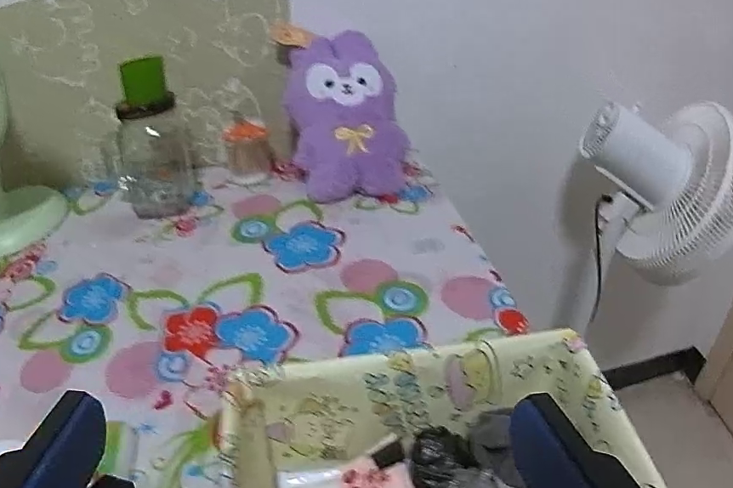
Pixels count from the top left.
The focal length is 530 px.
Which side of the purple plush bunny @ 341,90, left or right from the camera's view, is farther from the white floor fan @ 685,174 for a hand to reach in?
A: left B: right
A
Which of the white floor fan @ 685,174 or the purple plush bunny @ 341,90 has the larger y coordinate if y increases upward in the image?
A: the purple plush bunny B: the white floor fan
A
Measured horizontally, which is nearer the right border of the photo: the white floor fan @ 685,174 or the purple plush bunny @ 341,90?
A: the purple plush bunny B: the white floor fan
B
